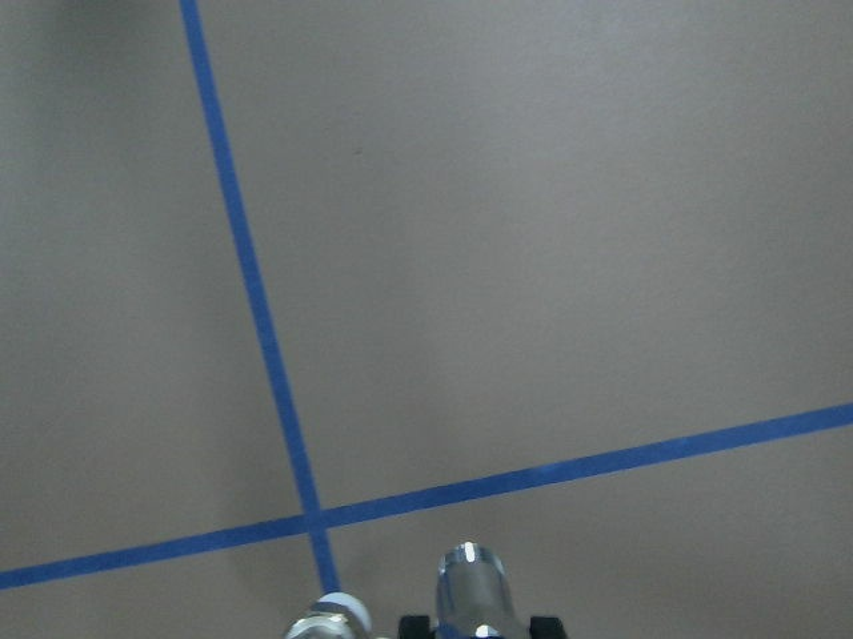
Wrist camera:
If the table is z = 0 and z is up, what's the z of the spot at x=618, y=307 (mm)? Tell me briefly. Measured up from the table, the spot at x=618, y=307 is at 0 millimetres.
